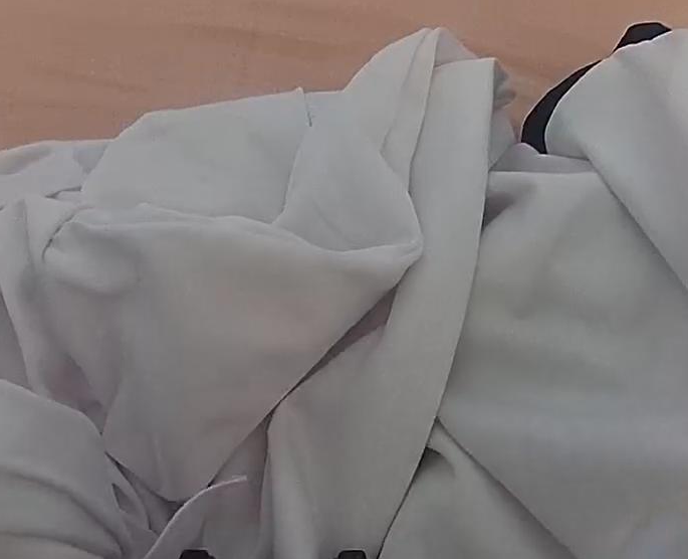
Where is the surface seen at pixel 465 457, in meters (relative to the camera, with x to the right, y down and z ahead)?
(0.025, 0.035, 0.120)

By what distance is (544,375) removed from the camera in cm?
12.6

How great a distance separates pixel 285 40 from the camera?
0.865 ft

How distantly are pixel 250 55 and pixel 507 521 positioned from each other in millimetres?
219

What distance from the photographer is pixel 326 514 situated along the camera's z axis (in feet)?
0.374

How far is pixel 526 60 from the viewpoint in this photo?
262 millimetres

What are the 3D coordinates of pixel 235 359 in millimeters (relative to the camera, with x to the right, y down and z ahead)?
(-21, 15, 117)

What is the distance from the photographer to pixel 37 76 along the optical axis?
0.858ft

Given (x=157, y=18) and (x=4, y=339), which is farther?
(x=157, y=18)

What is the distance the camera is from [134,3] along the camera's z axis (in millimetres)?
276

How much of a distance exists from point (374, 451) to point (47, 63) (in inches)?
9.88

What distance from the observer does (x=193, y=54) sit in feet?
0.859

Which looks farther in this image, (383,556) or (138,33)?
(138,33)

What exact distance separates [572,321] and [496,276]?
0.064 feet

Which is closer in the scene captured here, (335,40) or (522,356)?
(522,356)

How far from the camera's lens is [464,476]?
118mm

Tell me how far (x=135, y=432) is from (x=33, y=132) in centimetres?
19.3

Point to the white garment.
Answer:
[381,333]
